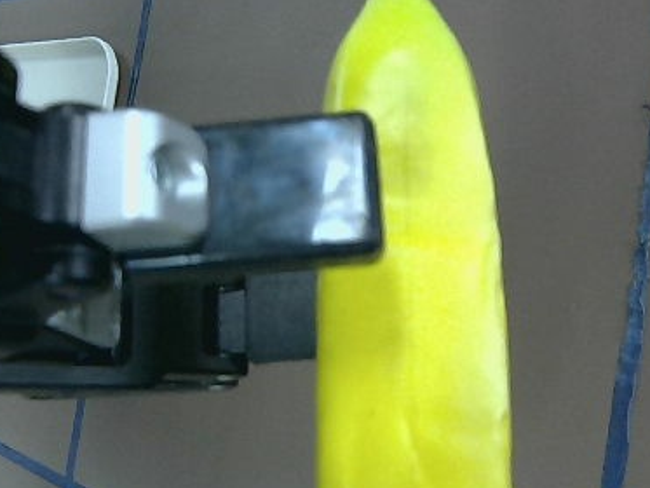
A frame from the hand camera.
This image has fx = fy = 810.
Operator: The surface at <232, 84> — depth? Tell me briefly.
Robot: That's 21.4 inches.
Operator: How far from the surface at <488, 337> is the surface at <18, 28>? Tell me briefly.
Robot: It comes to 28.0 inches.
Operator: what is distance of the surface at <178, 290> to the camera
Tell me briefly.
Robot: Looks like 6.9 inches.
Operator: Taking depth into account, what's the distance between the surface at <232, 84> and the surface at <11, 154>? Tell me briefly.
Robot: Approximately 17.5 inches.
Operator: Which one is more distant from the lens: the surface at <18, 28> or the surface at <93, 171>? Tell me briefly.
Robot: The surface at <18, 28>, I'd say.
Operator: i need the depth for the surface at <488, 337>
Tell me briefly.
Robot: The camera is 5.2 inches from the surface at <488, 337>.
